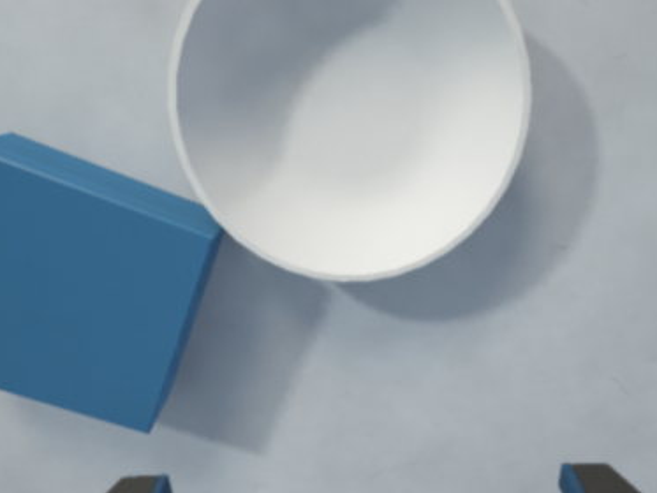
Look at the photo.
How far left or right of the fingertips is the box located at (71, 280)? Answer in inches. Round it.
left 5
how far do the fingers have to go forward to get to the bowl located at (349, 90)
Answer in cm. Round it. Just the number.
15
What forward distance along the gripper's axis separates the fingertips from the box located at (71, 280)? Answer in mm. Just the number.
120
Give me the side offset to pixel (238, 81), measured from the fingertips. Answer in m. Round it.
left 0.05
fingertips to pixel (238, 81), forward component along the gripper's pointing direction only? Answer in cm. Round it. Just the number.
15
